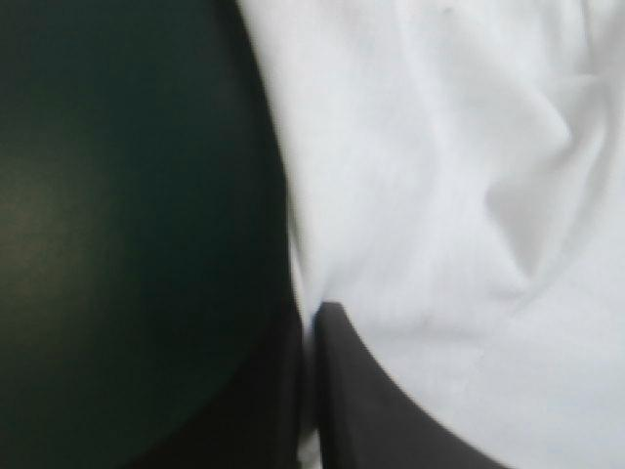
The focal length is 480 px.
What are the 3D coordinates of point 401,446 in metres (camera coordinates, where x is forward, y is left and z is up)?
(0.063, -0.012, -0.030)

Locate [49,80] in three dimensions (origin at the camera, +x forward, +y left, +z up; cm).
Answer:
(12.9, 6.9, 3.4)

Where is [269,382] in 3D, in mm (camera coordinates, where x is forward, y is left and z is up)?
(81, 7, -29)

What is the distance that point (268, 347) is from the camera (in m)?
0.093

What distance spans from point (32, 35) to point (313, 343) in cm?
10.7

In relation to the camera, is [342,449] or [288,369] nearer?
[342,449]

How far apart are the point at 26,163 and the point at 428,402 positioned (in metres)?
0.136

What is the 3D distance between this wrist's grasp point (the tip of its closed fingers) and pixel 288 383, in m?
0.039

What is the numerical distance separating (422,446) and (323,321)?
42mm

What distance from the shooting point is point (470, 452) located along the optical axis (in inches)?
2.44

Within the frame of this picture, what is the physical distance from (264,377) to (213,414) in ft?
0.041

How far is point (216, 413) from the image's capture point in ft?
0.235

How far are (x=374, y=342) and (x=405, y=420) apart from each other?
0.219 feet

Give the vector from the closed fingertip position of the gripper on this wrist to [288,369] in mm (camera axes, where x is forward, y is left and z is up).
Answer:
(-35, 5, 3)

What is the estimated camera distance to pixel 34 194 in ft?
0.431

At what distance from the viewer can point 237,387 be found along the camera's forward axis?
3.14 inches

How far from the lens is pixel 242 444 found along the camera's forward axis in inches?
2.50

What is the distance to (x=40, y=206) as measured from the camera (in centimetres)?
13.2

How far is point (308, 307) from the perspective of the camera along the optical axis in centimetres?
11.9

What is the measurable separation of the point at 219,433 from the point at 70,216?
0.295 feet

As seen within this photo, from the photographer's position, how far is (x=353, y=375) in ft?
0.273
